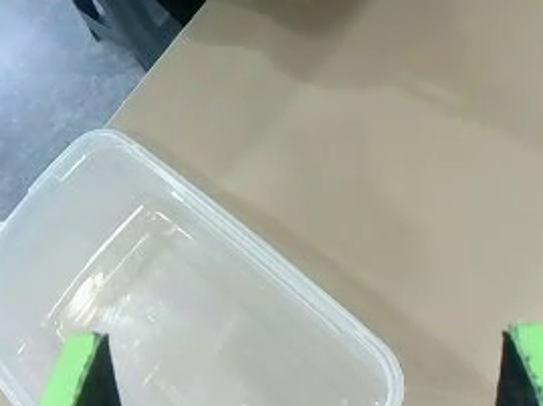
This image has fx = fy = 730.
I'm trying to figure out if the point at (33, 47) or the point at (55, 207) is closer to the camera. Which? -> the point at (55, 207)
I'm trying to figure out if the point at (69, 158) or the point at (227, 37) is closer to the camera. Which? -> the point at (69, 158)
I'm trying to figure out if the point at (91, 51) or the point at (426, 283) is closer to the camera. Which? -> the point at (426, 283)
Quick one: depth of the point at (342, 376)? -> about 21.3 inches
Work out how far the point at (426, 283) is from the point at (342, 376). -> about 3.7 inches
